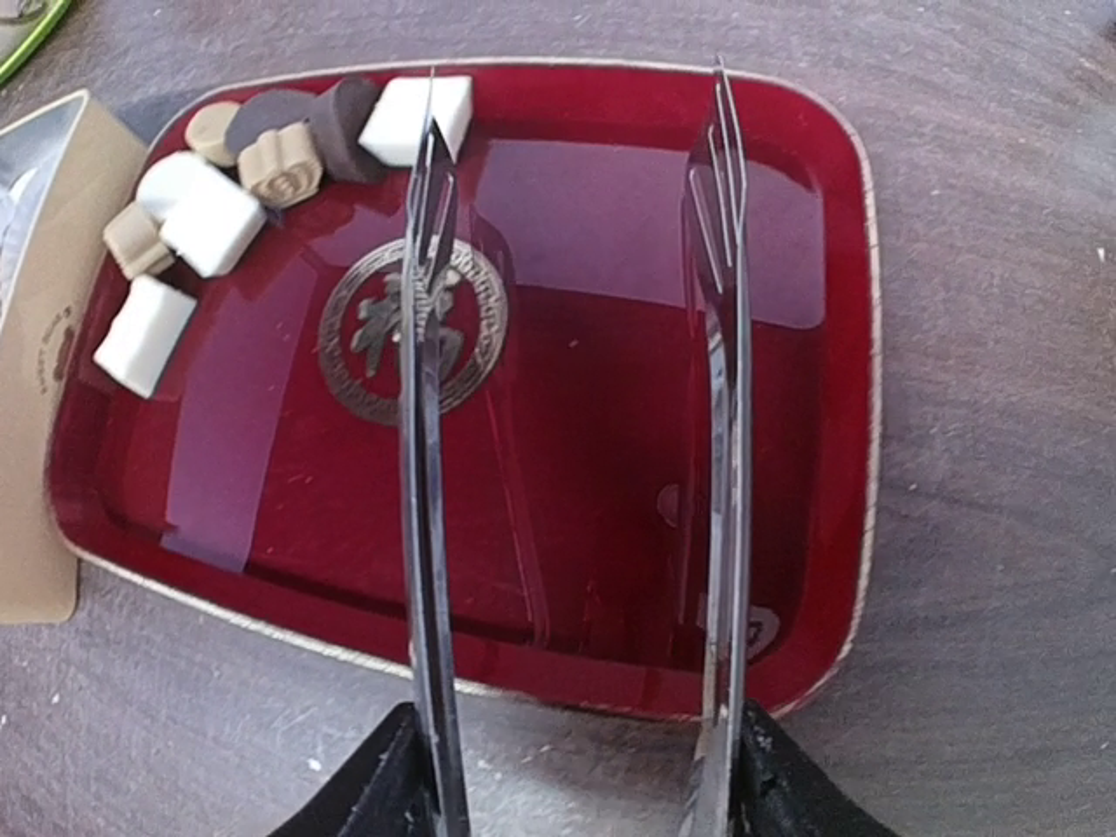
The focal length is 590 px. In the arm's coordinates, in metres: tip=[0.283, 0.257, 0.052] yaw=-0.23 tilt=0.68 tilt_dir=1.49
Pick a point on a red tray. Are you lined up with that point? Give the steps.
Red tray: at (241, 492)
Spot straight below the gripper: (589, 702)
Error right in the picture ≈ -0.100 m
Error up in the picture ≈ 0.049 m
Picture right, in the arm's axes = (cos(yaw), sin(yaw)) = (cos(-0.23), sin(-0.23)) = (0.974, -0.228)
Picture up, in the arm's axes = (-sin(yaw), cos(yaw)) = (0.228, 0.974)
Move = error right × picture right + error up × picture up = -0.100 × (0.974, -0.228) + 0.049 × (0.228, 0.974) = (-0.086, 0.071) m
New position = tip + move = (0.283, 0.257) + (-0.086, 0.071) = (0.197, 0.328) m
Length of the move = √((-0.086)² + 0.071²) = 0.112 m
Lined up (within 0.02 m)? 0.112 ≥ 0.02, so no
